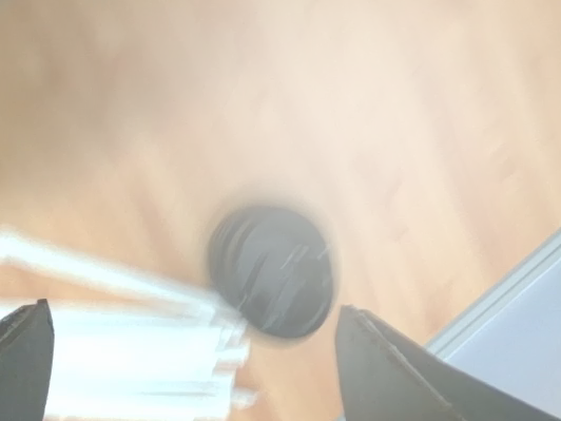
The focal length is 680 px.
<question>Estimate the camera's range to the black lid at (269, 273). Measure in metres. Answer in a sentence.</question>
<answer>I'd say 0.468 metres.</answer>
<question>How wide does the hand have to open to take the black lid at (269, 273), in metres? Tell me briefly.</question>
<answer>About 0.099 metres.</answer>
